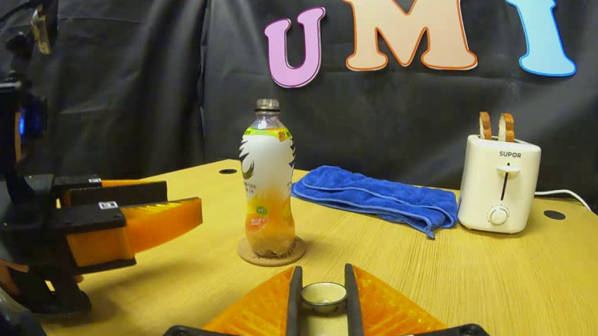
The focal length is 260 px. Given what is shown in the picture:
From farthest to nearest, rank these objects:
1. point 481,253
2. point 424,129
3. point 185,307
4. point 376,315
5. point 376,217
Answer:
point 424,129 > point 376,217 > point 481,253 > point 185,307 > point 376,315

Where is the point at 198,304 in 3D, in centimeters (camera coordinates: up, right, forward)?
(-15.6, -10.6, 21.3)

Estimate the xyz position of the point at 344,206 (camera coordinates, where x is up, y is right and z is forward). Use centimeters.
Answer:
(-8.4, 8.6, 48.1)

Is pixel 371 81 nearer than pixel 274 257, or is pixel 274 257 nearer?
pixel 274 257

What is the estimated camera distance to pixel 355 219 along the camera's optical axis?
437mm

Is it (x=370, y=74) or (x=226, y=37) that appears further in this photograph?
(x=226, y=37)

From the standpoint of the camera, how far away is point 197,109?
1.166 m

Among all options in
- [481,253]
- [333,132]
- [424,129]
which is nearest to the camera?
[481,253]

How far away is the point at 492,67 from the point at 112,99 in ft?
4.337

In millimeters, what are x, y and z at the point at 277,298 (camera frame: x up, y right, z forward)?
(-72, -12, 110)

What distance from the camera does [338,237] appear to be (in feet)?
1.223

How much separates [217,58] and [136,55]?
40.5 centimetres

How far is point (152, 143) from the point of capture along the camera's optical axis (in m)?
1.011

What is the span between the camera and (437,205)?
40.5 cm

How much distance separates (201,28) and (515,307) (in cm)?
155.2

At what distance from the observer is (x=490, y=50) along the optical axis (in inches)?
18.18

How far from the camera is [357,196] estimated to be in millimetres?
481

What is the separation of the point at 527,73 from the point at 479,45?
0.514 ft

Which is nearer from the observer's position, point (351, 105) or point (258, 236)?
point (258, 236)

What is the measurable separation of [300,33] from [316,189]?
648mm

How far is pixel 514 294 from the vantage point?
0.577 feet

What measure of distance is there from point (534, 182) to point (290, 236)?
1.241ft

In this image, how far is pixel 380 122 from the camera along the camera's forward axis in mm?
709
